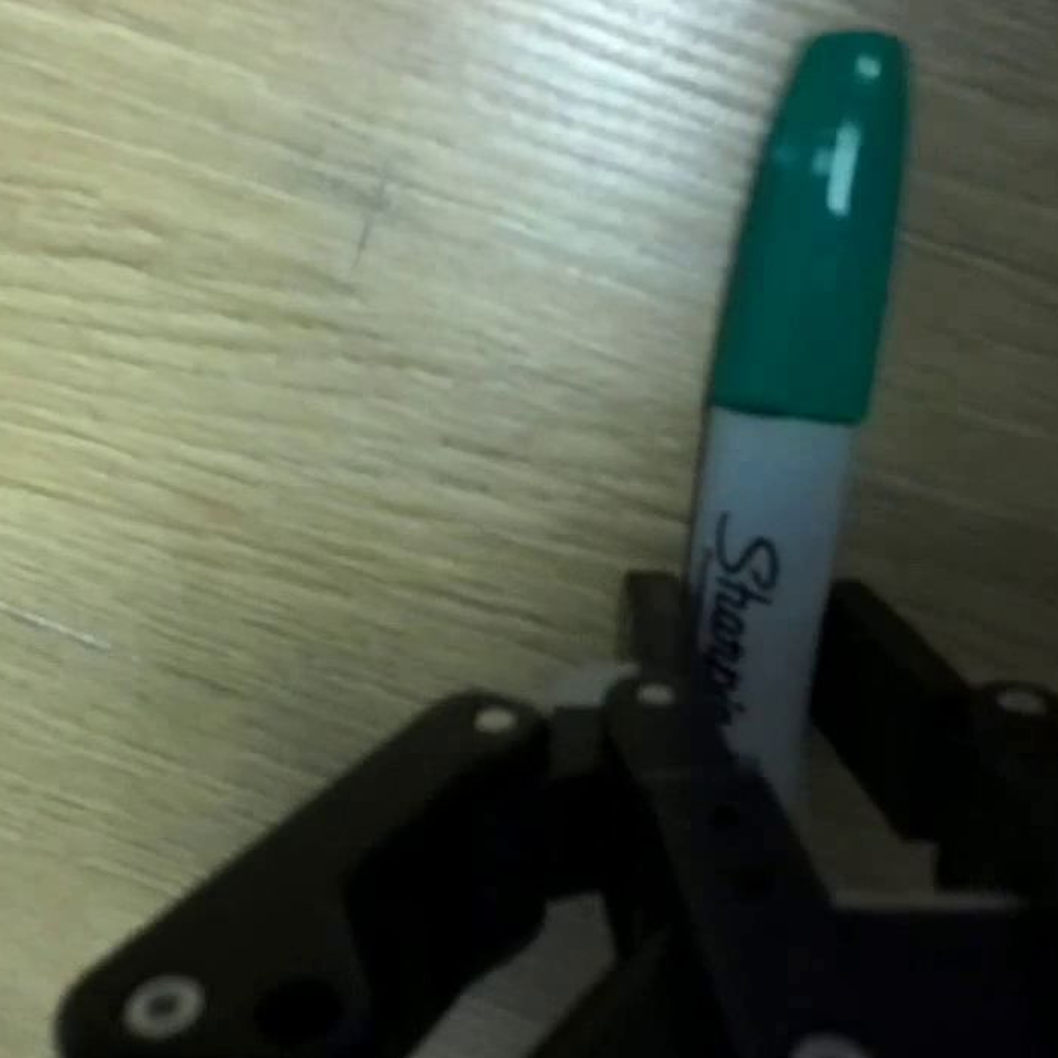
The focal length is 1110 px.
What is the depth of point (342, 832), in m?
0.10
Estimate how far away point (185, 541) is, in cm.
17.8
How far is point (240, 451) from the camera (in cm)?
17.5
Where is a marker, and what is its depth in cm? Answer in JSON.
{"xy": [794, 366], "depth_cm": 15.2}
